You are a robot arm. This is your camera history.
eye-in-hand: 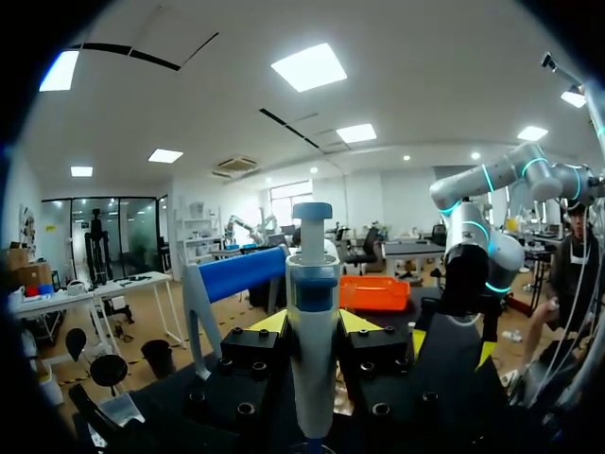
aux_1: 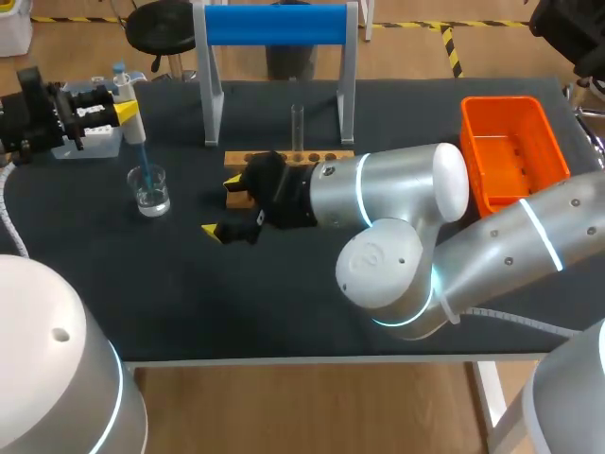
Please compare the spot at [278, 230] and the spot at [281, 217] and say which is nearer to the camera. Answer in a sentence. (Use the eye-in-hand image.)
Of the spot at [278, 230] and the spot at [281, 217], the shallower in depth is the spot at [278, 230].
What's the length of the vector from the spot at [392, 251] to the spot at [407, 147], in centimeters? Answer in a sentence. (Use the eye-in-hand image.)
The straight-line distance between the spot at [392, 251] and the spot at [407, 147] is 266 cm.
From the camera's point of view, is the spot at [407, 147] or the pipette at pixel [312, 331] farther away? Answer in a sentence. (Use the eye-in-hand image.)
Comparing how far the pipette at pixel [312, 331] and the spot at [407, 147] are from the camera, the farther is the spot at [407, 147].
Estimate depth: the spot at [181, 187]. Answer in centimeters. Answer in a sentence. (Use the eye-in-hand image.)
The range from the camera to the spot at [181, 187] is 410 cm.
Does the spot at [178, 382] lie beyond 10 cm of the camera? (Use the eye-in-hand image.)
yes
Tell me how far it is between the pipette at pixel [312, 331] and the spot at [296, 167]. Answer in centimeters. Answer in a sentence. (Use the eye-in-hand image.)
Measured point to point, the pipette at pixel [312, 331] and the spot at [296, 167] are 480 cm apart.
